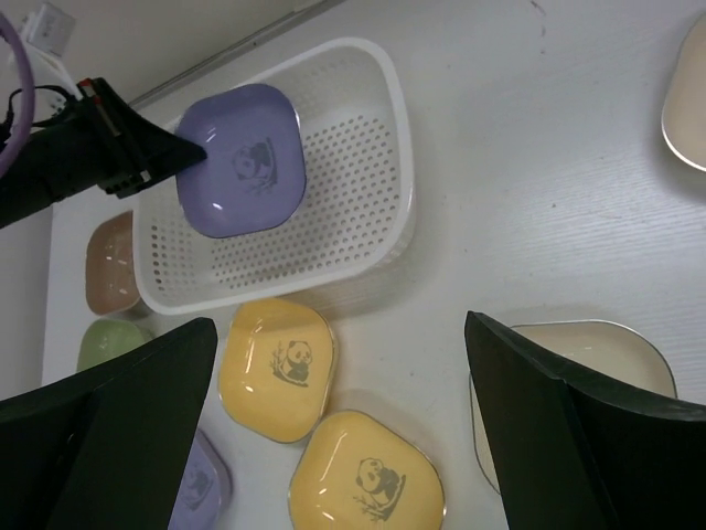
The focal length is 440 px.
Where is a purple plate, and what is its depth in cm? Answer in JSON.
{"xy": [246, 188], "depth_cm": 45.0}
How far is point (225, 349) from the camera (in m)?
0.50
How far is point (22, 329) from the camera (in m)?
0.74
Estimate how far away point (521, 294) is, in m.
0.39
